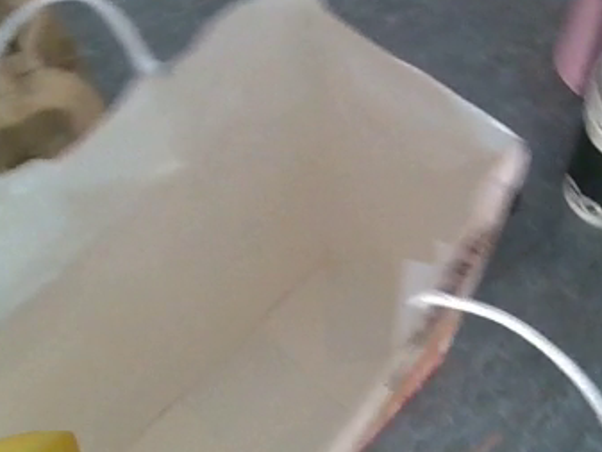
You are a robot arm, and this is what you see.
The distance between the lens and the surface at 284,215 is 38.7 cm.
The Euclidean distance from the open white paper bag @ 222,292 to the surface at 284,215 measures 6.0 cm.
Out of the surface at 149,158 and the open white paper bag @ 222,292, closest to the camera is the surface at 149,158.
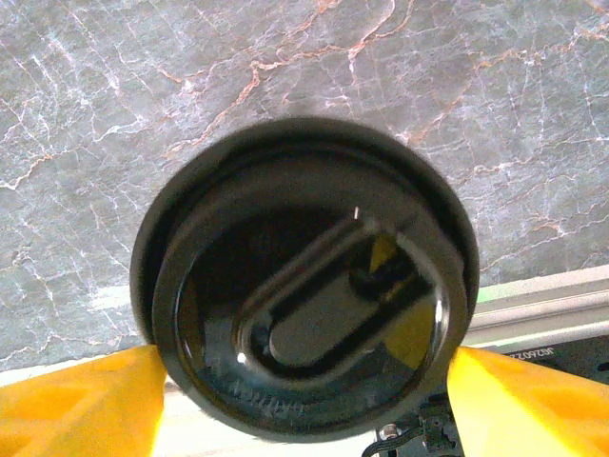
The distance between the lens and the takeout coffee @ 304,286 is 8.2 cm.
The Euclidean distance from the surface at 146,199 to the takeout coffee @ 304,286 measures 14.5 cm.
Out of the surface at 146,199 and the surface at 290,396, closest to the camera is the surface at 290,396.
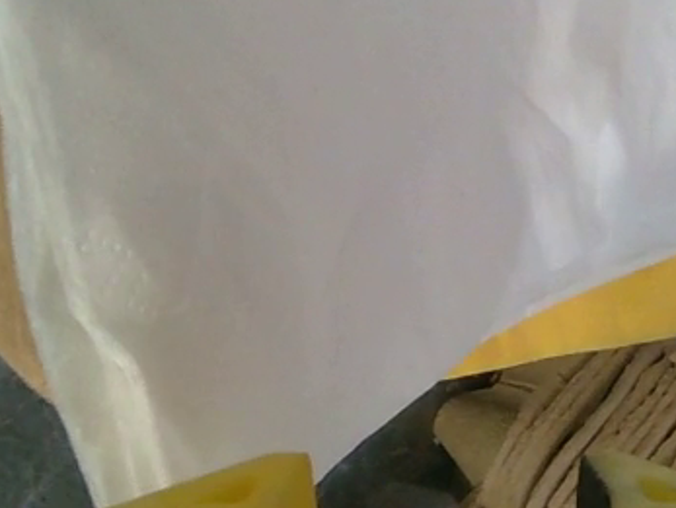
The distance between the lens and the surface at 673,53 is 20.5 cm.
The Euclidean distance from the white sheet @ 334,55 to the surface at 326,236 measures 2.8 cm.
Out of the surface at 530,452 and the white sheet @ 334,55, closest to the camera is the white sheet @ 334,55.
